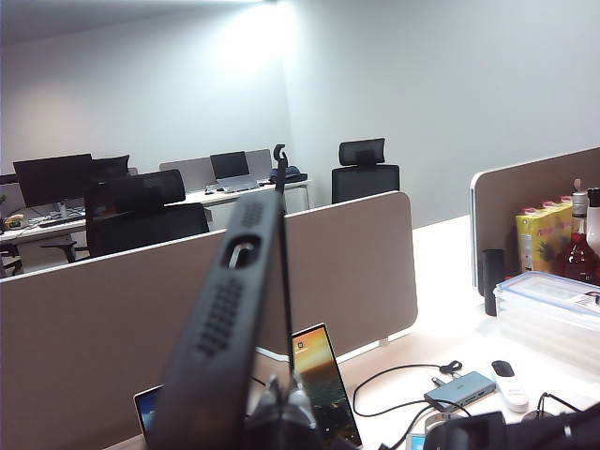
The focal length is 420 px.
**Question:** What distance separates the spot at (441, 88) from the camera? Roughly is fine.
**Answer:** Somewhere near 290 cm.

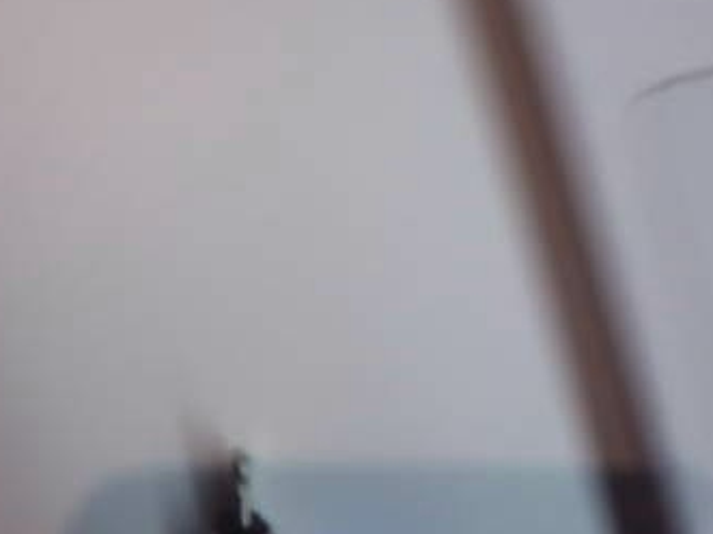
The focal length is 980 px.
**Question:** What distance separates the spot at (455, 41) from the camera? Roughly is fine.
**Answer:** Somewhere near 10 cm.

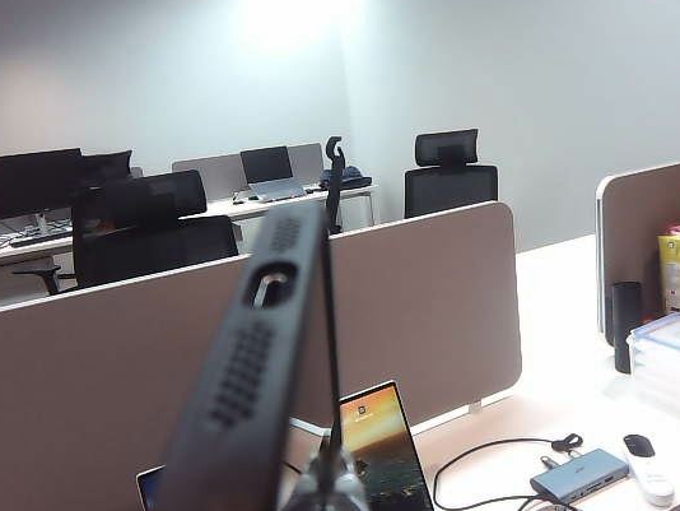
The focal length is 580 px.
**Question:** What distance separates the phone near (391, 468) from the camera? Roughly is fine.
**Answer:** Somewhere near 67 cm.

